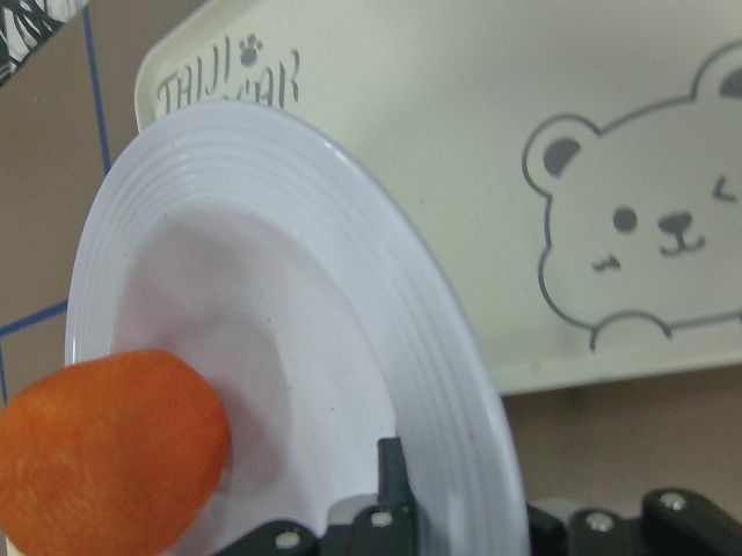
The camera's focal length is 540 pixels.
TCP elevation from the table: 10cm.
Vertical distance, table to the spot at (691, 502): 12cm.
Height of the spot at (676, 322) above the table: 0cm.
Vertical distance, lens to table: 24cm.
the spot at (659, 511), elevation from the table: 12cm.
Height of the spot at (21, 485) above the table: 17cm.
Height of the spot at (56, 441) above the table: 16cm.
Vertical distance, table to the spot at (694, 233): 0cm.
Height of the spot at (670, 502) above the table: 12cm.
